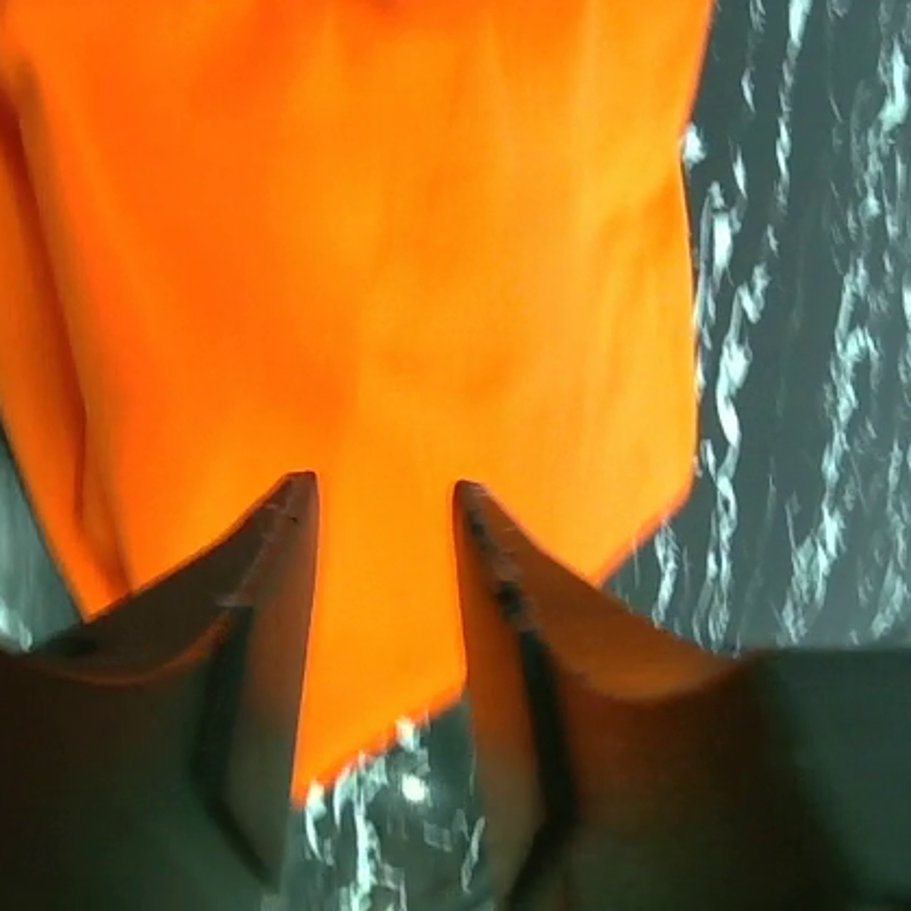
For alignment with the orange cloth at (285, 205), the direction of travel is left.
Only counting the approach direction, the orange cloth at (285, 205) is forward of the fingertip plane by 0.07 m.
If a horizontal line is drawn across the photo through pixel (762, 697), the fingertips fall above it.
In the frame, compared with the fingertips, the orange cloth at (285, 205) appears higher.
